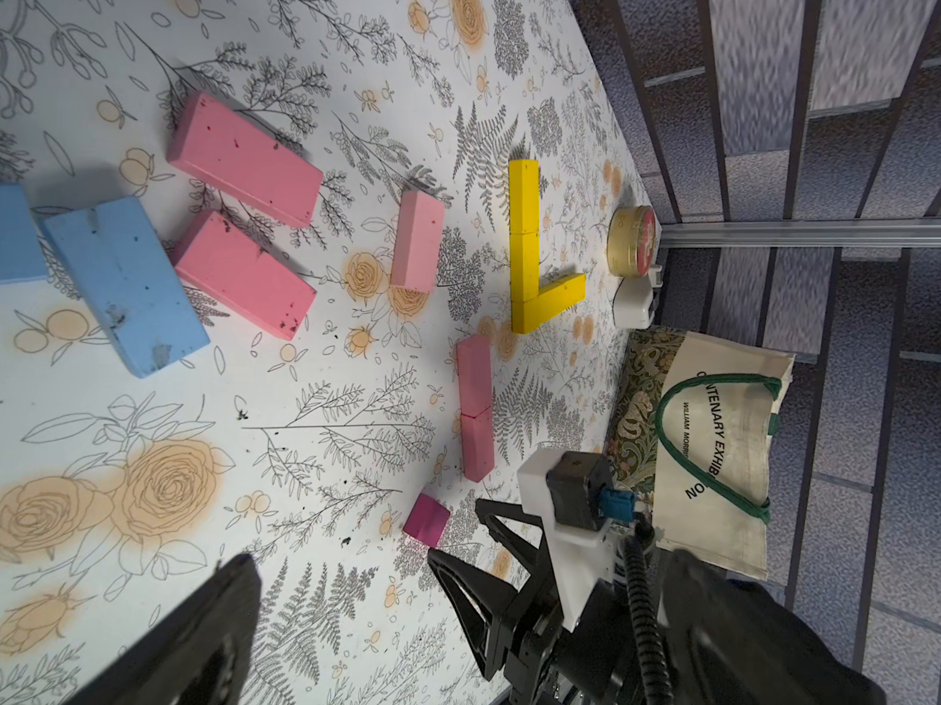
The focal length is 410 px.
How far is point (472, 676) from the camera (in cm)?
43.4
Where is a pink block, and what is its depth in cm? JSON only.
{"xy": [223, 150], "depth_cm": 17.3}
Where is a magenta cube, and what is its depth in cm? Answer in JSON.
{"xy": [427, 520], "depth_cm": 32.0}
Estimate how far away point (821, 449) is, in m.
0.670
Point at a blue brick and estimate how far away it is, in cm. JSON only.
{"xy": [104, 239], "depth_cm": 14.7}
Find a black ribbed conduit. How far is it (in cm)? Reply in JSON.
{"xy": [652, 658], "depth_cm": 12.7}
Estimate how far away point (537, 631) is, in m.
0.246
